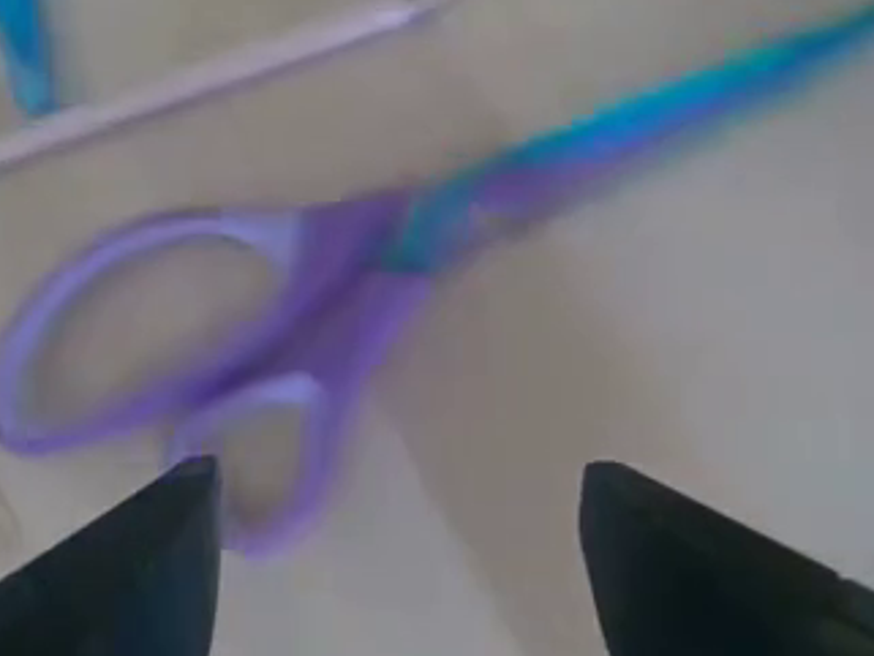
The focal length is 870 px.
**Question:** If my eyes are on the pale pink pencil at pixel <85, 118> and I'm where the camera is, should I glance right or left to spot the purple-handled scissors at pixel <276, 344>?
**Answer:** Right.

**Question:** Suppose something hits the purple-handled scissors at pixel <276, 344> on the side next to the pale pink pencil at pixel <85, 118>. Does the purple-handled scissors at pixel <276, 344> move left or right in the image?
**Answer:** Right.

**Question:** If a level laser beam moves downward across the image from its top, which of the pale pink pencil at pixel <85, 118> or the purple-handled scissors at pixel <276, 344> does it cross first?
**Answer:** The pale pink pencil.

